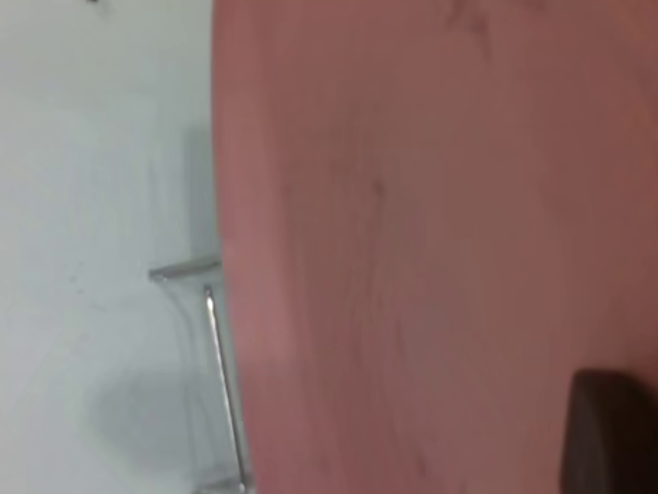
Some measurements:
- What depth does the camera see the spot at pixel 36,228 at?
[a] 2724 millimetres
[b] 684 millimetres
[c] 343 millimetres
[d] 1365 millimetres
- [c]
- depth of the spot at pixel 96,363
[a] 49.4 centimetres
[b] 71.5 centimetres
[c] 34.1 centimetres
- [c]
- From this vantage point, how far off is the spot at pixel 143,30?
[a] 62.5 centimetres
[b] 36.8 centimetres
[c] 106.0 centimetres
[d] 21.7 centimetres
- [b]
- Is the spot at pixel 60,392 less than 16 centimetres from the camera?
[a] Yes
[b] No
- [b]
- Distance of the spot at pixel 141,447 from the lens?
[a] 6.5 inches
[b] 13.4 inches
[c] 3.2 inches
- [b]
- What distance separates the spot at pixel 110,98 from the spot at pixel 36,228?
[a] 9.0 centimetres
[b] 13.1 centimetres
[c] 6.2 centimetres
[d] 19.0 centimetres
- [c]
